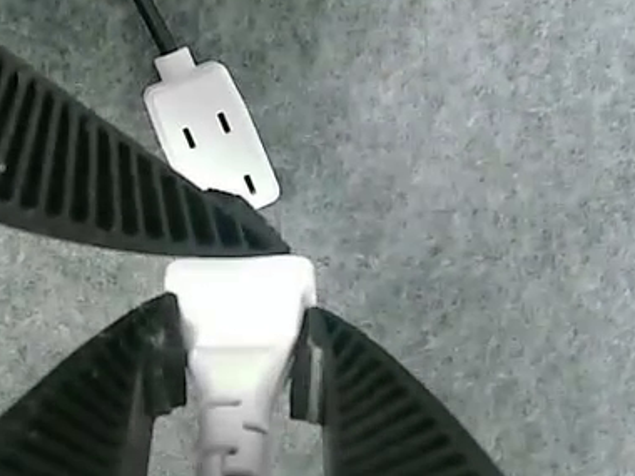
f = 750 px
Give the depth of the socket at (211, 136) relative to the camera. Use a full sentence.
=> The camera is separated from the socket at (211, 136) by 23.1 centimeters.
How long would a straight line from the socket at (211, 136) to the plug at (238, 294) be? Use a full sentence.
=> The distance separating the socket at (211, 136) and the plug at (238, 294) is roughly 11.5 centimeters.
Distance, the spot at pixel (2, 323) to the spot at pixel (326, 405)? Use a full sentence.
=> The actual distance between the spot at pixel (2, 323) and the spot at pixel (326, 405) is close to 17.6 centimeters.
Do you think the spot at pixel (567, 368) or the plug at (238, 294) is closer to the camera? Use a full sentence.
=> In the comparison between the spot at pixel (567, 368) and the plug at (238, 294), the closer to the camera is the plug at (238, 294).
Which one's further back, the spot at pixel (326, 405) or the spot at pixel (565, 186)? Use a full sentence.
=> Seen from the camera, of the spot at pixel (326, 405) and the spot at pixel (565, 186) the further one is the spot at pixel (565, 186).
What's the z-distance of the spot at pixel (253, 323) from the camera? Use a full sentence.
=> The camera is separated from the spot at pixel (253, 323) by 12.3 centimeters.
How much distance separates the camera from the spot at pixel (246, 381)? Use a full sentence.
=> From the viewpoint of this photo, the spot at pixel (246, 381) is 12.0 centimeters away.
